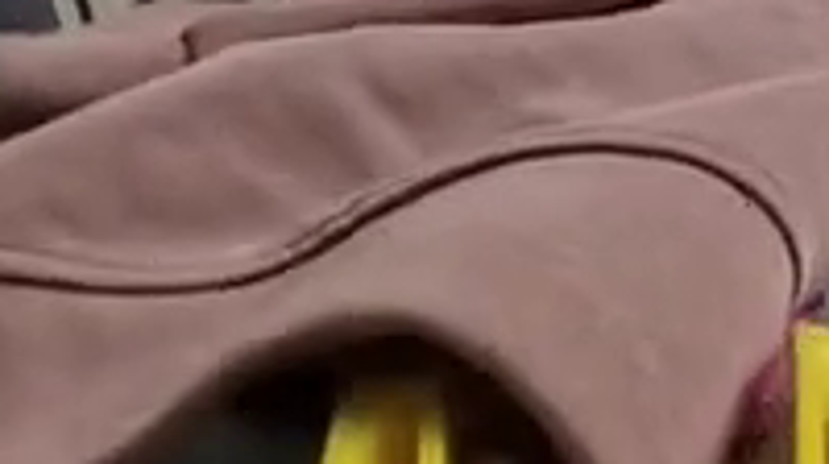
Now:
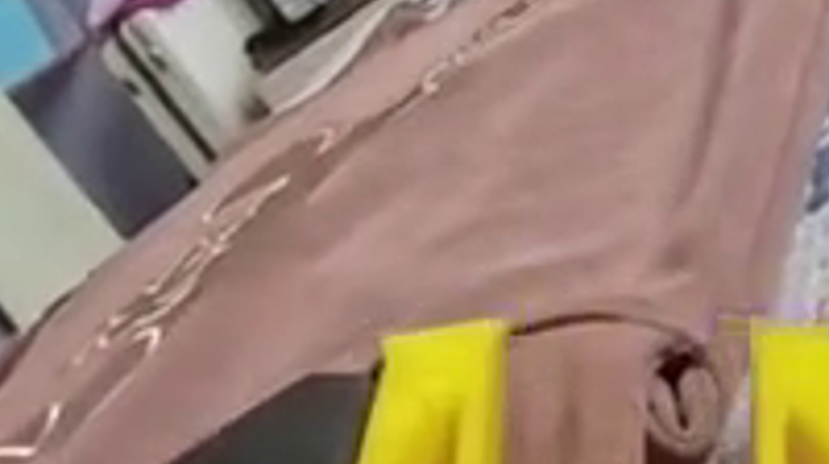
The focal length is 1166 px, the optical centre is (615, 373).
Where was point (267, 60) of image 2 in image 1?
out of view
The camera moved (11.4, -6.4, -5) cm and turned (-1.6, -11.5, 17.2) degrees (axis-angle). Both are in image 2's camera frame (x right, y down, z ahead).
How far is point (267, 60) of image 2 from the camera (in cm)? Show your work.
Same point in image 1: out of view, so can't triangulate
Depth ≈ 365.6 cm
